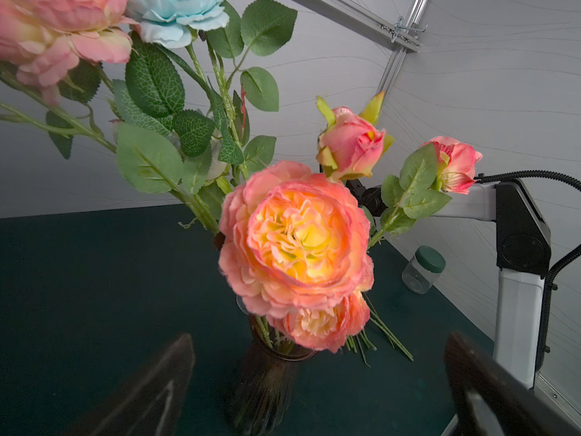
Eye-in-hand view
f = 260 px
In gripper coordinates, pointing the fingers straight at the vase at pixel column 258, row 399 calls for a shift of 0.08 meters left and 0.28 meters down.
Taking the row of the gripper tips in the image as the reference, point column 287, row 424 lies below it.
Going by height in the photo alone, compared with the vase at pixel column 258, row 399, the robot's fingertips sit higher.
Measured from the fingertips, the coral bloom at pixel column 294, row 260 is 0.04 meters away.
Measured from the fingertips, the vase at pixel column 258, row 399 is 0.32 meters away.
